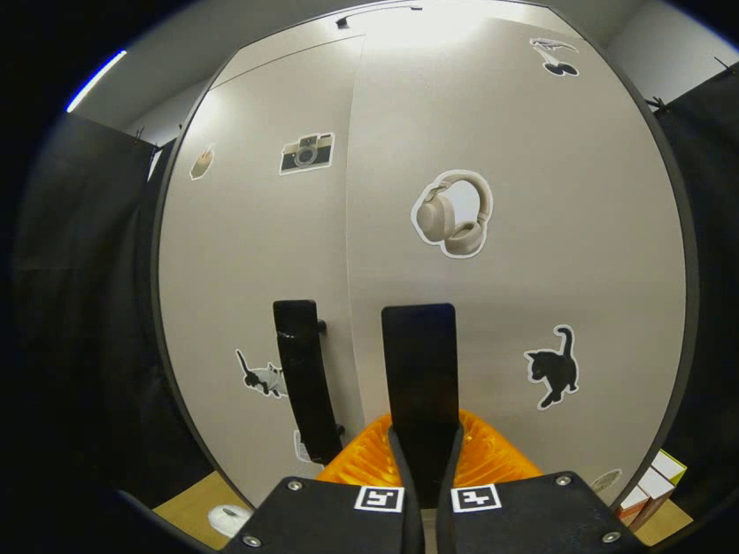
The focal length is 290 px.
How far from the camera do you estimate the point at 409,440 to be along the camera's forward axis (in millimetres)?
110

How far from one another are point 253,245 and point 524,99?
26.2 cm

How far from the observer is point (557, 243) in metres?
0.147

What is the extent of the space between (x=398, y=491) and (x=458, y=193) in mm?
175

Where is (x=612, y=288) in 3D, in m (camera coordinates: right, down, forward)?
(0.158, 0.008, 0.136)

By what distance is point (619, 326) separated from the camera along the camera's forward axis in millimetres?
133

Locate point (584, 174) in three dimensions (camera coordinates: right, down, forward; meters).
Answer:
(0.144, -0.084, 0.142)

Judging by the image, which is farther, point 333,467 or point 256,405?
point 256,405

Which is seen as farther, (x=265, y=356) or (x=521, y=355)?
(x=265, y=356)

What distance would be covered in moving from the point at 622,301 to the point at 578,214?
0.076m

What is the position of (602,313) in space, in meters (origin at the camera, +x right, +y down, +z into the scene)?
(0.150, 0.028, 0.137)

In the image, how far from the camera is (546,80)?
0.484 feet

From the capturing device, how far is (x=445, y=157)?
166mm

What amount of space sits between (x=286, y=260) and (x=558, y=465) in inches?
11.51

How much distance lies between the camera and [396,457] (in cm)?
9.2

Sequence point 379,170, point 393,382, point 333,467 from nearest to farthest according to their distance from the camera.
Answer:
1. point 333,467
2. point 393,382
3. point 379,170

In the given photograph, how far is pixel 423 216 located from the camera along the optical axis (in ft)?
0.551

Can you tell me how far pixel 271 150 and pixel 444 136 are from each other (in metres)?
0.167

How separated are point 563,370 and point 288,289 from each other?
8.45 inches

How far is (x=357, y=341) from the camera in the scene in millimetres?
173

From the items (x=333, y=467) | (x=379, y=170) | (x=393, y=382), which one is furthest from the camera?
(x=379, y=170)

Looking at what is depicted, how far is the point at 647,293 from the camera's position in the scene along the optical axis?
127mm

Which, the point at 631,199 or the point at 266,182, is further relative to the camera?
the point at 266,182
